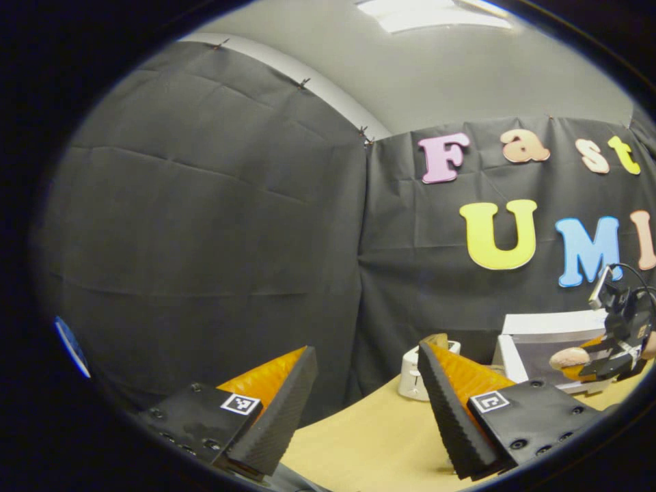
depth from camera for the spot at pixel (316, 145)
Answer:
Roughly 100 cm.
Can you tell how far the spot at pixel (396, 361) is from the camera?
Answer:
It's about 86 cm away.
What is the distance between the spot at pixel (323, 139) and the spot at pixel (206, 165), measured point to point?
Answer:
Roughly 68 cm in a straight line.
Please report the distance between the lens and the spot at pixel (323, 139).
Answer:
Approximately 105 cm.
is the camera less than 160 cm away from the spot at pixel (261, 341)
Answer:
yes
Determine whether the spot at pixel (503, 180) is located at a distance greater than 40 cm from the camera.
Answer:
yes
